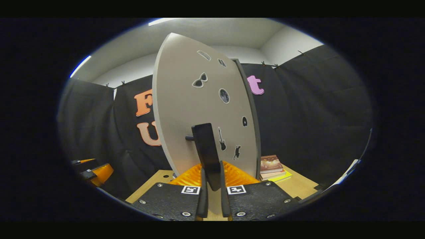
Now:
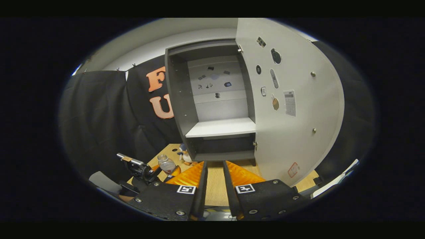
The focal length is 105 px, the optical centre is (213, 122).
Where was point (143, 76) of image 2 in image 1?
[131, 97]
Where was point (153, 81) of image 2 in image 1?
[141, 105]
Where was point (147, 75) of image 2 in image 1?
[135, 96]
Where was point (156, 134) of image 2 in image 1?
[144, 162]
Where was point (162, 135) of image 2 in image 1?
[150, 162]
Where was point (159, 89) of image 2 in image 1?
[147, 114]
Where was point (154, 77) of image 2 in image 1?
[142, 100]
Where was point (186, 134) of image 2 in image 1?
hidden
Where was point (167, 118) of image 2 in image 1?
[155, 146]
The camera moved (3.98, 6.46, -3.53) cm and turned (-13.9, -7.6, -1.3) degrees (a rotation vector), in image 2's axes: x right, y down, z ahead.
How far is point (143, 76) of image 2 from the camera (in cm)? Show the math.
In image 1: (131, 97)
Lens distortion: too large to triangulate
Depth: about 93.7 cm
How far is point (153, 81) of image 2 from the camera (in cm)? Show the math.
In image 1: (141, 105)
Lens distortion: too large to triangulate
Depth: about 96.9 cm
